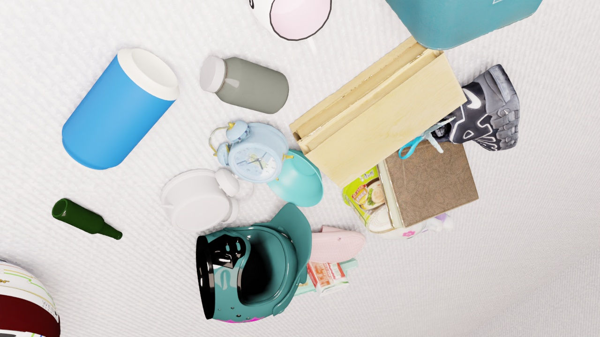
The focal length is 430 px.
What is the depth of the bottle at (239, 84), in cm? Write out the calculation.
Edge pixels: (200, 69), (287, 98)
Actual span across the line of sight ≈ 11.8 cm
Span in pixels = √((287 - 200)² + (98 - 69)²) = 92 px
Distance = focal length · actual span / span in pixels = 430 · 11.8 / 92 = 55.2 cm
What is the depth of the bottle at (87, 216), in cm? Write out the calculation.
Edge pixels: (53, 205), (122, 235)
Actual span across the line of sight ≈ 11.7 cm
Span in pixels = √((122 - 53)² + (235 - 205)²) = 75 px
Distance = focal length · actual span / span in pixels = 430 · 11.7 / 75 = 67.1 cm
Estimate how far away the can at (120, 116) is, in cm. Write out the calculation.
Edge pixels: (160, 59), (78, 162)
Actual span across the line of sight ≈ 15.6 cm
Span in pixels = √((160 - 78)² + (162 - 59)²) = 132 px
Distance = focal length · actual span / span in pixels = 430 · 15.6 / 132 = 50.8 cm
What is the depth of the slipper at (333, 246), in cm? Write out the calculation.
Edge pixels: (311, 242), (365, 242)
Actual span across the line of sight ≈ 12.1 cm
Span in pixels = 365 - 311 = 54 px
Distance = focal length · actual span / span in pixels = 430 · 12.1 / 54 = 96.4 cm
